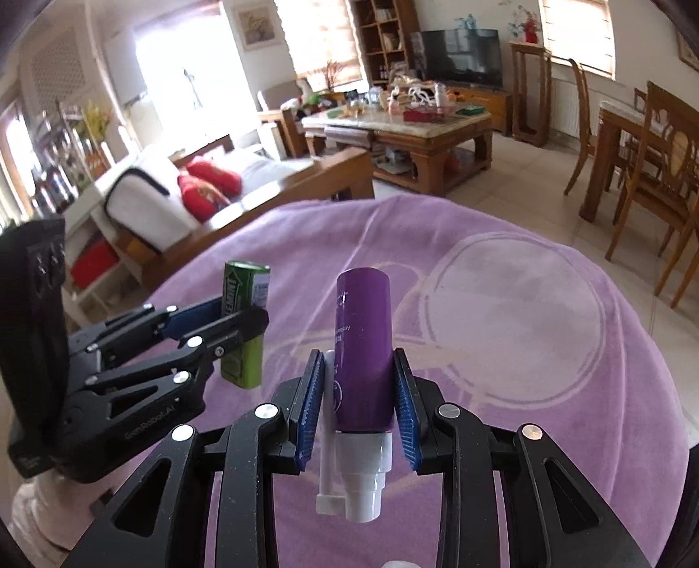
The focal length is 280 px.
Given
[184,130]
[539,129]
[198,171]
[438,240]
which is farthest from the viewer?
[184,130]

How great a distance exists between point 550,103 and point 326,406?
3.364 m

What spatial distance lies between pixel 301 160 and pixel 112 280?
6.901 feet

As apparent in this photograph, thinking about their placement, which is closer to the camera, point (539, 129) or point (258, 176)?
point (258, 176)

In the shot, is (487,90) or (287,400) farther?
(487,90)

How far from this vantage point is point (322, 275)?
0.846 feet

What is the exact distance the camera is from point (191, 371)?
0.400 feet

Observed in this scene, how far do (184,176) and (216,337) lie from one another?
4.134 ft

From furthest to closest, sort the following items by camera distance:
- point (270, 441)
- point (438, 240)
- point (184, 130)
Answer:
point (184, 130), point (438, 240), point (270, 441)

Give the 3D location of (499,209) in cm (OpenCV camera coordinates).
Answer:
(91.0, -46.1, 148.5)

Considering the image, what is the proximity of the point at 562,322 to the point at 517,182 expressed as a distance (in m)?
2.010

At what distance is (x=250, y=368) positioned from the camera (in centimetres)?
16.7

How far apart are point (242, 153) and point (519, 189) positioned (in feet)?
7.454

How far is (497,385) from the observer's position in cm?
15.1

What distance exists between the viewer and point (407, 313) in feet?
0.684

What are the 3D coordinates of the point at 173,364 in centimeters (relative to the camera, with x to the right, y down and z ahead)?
(-8.6, 3.8, 11.3)

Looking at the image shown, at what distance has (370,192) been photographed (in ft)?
3.267

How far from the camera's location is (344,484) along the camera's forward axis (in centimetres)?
9.2

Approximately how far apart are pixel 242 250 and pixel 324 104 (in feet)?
10.516

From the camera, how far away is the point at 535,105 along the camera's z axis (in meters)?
2.012

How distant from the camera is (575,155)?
1933 mm

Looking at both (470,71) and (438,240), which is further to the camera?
(470,71)

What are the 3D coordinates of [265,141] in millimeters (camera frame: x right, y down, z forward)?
(-967, -1650, 2841)
